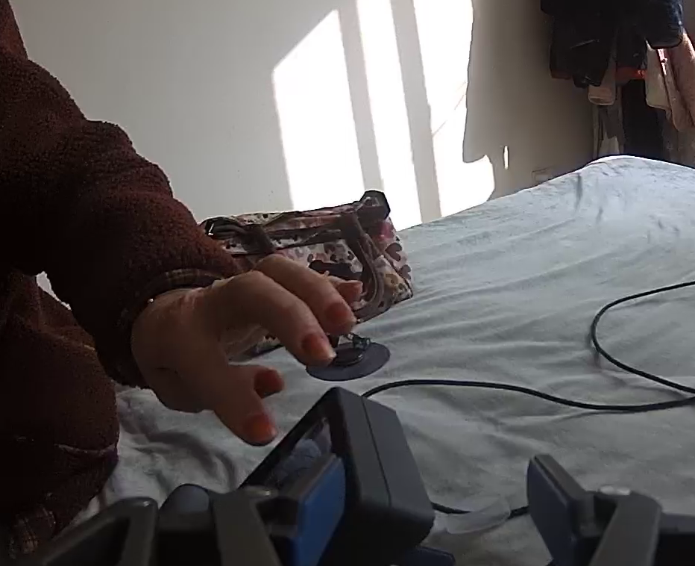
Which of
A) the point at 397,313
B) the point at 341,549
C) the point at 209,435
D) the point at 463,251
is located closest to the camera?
the point at 341,549

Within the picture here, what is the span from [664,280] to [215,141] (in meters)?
1.134

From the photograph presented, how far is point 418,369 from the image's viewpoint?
50.9 centimetres

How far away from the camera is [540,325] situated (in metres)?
0.552

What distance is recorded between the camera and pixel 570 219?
0.925 m

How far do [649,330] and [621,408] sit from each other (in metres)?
0.151

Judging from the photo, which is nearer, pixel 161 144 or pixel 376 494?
pixel 376 494

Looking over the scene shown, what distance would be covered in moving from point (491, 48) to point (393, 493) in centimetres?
199.7

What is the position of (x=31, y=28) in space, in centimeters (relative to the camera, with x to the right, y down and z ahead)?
(-76.7, -61.0, 107.1)

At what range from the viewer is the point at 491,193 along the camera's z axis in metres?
1.978

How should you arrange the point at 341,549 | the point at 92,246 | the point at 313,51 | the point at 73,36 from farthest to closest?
the point at 313,51 > the point at 73,36 > the point at 92,246 > the point at 341,549

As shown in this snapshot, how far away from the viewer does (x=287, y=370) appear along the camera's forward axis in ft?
1.820

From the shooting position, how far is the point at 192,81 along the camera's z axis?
1.326m

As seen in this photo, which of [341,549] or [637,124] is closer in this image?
[341,549]

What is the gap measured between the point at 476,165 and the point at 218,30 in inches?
40.15

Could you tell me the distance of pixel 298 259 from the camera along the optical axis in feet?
2.194

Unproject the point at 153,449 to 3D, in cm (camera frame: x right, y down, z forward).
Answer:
(-17.6, 14.2, 46.1)

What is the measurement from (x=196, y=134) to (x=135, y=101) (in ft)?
0.607

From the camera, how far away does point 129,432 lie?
496mm

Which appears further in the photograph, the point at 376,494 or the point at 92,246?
the point at 92,246

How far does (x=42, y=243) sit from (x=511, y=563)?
37.0cm

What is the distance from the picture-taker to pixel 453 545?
296 mm

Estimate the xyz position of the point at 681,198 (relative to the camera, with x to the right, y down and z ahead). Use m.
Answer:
(0.648, -0.180, 0.953)
